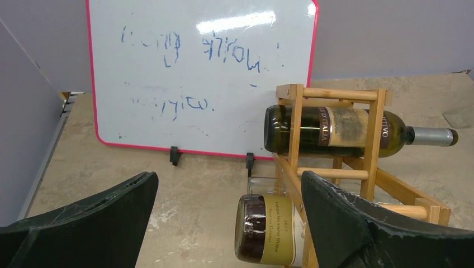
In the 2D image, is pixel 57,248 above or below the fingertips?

below

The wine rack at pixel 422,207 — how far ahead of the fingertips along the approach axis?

1.5 cm

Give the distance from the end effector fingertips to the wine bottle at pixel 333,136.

23.2 cm

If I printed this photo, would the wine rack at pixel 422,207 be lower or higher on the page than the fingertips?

lower

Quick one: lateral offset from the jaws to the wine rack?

right: 17.2 cm

